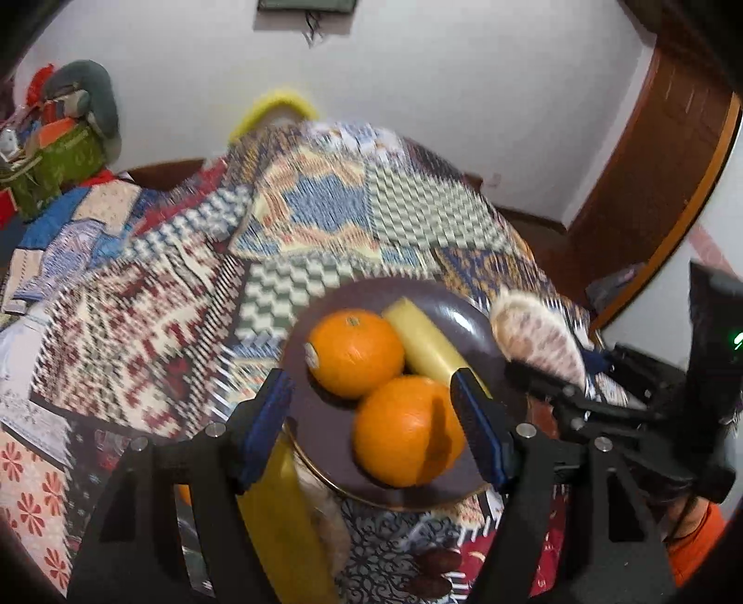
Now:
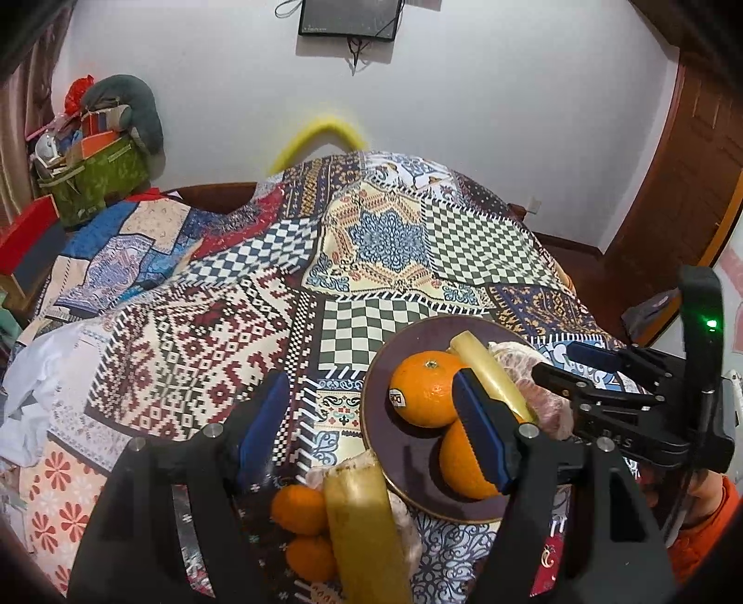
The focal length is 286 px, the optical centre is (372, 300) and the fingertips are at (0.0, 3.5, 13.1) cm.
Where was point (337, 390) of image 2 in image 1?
[253, 359]
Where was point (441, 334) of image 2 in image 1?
[376, 297]
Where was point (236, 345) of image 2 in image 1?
[155, 316]
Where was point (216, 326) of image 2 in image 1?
[139, 297]
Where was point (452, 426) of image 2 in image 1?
[375, 393]
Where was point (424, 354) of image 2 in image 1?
[346, 311]
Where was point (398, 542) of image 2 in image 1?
[318, 531]
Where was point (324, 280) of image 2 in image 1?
[253, 245]
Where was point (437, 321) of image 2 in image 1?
[372, 283]
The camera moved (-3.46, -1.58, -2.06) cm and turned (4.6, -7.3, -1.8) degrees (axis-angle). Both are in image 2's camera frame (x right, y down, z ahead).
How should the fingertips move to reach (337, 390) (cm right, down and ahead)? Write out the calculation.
Match in image 1: (253, 359)
Lens distortion: too large to triangulate
Estimated depth ≈ 21.5 cm
Right of the camera ≈ -2.8 cm
Down from the camera ≈ 7.1 cm
From the fingertips = (right, down, depth) - fingertips = (-2.8, 7.1, 21.5) - (0.0, 3.5, 13.1) = (-2.8, 3.6, 8.4) cm
Between the fingers? no
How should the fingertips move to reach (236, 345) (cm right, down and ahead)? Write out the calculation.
Match in image 1: (155, 316)
Lens distortion: too large to triangulate
Estimated depth ≈ 21.5 cm
Right of the camera ≈ -11.3 cm
Down from the camera ≈ 3.8 cm
From the fingertips = (right, down, depth) - fingertips = (-11.3, 3.8, 21.5) - (0.0, 3.5, 13.1) = (-11.3, 0.3, 8.4) cm
Between the fingers? no
